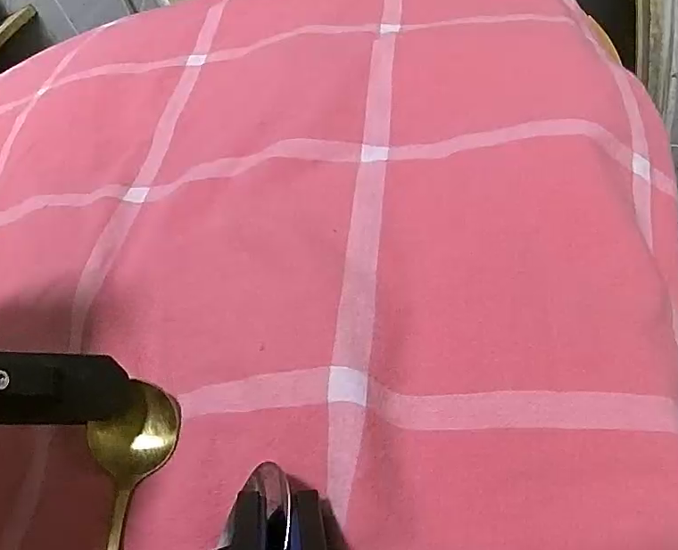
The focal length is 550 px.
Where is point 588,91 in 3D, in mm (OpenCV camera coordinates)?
(100, -76, 194)

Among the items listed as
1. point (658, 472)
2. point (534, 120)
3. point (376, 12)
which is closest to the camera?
point (658, 472)

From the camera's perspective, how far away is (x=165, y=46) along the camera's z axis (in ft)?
0.971

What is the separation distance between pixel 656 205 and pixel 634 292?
0.161ft

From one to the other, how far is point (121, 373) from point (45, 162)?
16.8cm

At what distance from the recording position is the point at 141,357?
0.163 metres

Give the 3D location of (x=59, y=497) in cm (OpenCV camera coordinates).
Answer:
(-8.4, 6.5, 13.9)

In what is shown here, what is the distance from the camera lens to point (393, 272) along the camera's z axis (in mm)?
158

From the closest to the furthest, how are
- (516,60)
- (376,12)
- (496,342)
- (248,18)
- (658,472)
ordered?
(658,472) → (496,342) → (516,60) → (376,12) → (248,18)

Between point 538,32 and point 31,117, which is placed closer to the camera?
point 538,32

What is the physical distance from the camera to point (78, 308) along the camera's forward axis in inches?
7.32

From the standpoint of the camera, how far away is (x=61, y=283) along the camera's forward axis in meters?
0.198

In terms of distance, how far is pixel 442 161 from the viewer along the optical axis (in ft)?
0.605

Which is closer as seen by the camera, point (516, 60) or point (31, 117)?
point (516, 60)

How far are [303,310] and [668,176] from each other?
14.9cm

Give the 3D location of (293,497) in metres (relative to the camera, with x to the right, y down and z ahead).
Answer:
(-0.009, 0.047, 0.110)

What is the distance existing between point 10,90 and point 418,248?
0.328 metres

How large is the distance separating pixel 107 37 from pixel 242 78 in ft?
0.474

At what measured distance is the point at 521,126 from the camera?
18.7 centimetres

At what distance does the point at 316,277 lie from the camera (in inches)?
6.40

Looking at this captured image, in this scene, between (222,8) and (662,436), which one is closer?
(662,436)

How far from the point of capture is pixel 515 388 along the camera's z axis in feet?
0.417

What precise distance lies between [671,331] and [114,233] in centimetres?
20.0
